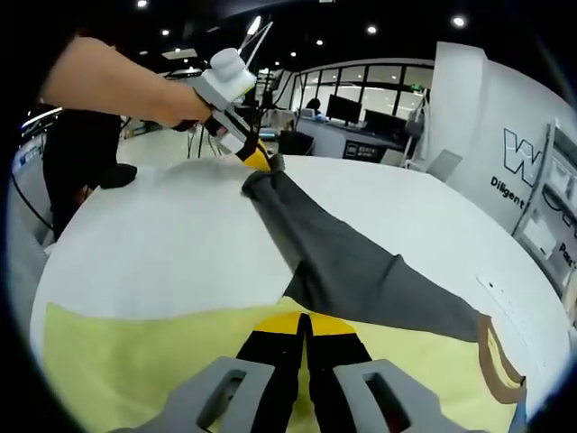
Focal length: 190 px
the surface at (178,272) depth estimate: 131mm
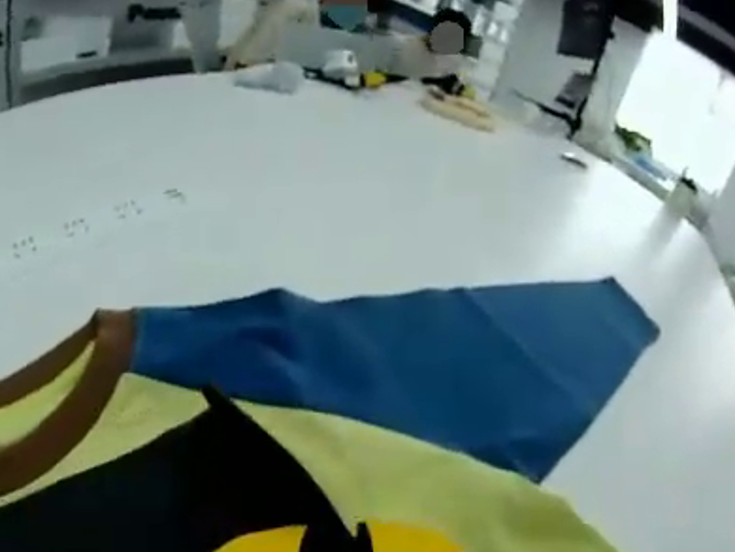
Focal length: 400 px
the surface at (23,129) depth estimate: 381mm
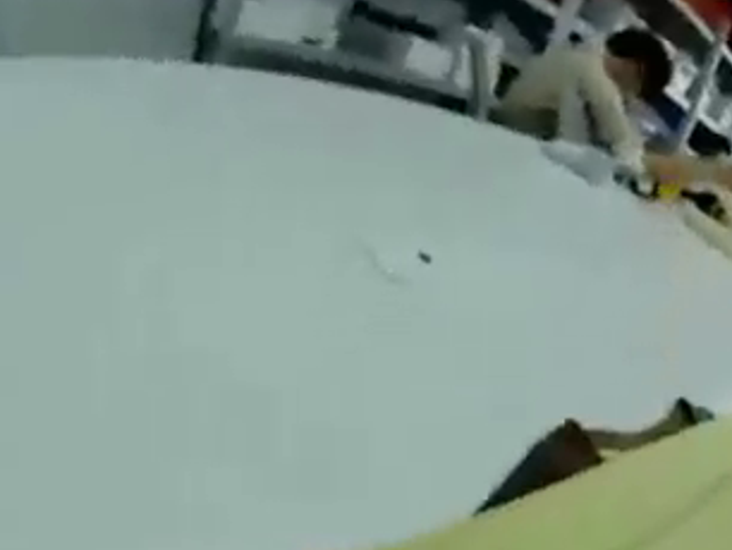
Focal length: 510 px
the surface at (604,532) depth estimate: 143mm
